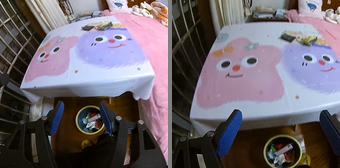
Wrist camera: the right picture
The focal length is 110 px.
As far as I can tell, the point at (324,55) is forty-seven centimetres from the camera.
The round bin at (282,152) and the point at (252,13) differ in depth, and the closer of them is the round bin at (282,152).
From the lens, the point at (227,38) is about sixty-one centimetres away.
The camera sees the point at (253,43) at a depth of fifty-six centimetres.
As far as I can tell, the point at (208,143) is seven centimetres from the camera.
The camera sees the point at (250,100) at a depth of thirty-seven centimetres.
The image puts the point at (223,117) at a depth of thirty-four centimetres.
The distance separating the round bin at (282,152) and the point at (223,117) is roughly fifty-six centimetres.
